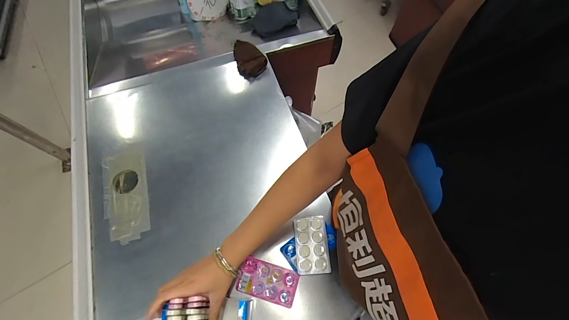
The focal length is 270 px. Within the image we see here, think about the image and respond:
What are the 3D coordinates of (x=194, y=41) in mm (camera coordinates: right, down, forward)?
(-363, -479, 1080)

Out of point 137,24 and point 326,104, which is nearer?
point 137,24

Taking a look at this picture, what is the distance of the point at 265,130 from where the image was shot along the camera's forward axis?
66.8 centimetres

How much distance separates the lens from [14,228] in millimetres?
1431

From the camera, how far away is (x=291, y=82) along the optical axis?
958 millimetres

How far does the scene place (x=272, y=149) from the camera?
642 mm

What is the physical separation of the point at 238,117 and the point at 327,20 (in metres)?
0.707

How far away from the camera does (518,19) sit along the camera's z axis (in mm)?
176

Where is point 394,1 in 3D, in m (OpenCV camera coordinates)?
(0.686, -0.992, 1.665)

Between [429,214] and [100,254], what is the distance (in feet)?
2.009

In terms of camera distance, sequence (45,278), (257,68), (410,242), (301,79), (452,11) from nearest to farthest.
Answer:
(452,11)
(410,242)
(257,68)
(301,79)
(45,278)

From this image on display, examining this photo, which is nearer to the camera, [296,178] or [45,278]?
[296,178]

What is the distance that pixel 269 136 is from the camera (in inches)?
25.99

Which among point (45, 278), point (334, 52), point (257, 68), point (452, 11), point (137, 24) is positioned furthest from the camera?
point (45, 278)

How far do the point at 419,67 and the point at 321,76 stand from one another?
5.358ft

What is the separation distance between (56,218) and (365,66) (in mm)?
2173

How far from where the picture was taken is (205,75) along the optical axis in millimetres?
741

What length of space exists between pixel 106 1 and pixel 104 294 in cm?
111.6

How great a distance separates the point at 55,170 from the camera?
1.519 metres

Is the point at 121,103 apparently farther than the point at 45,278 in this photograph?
No

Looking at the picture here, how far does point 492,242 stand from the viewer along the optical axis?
0.626ft

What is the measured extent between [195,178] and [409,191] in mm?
487

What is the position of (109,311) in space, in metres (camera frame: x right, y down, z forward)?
(-0.328, 0.285, 0.501)
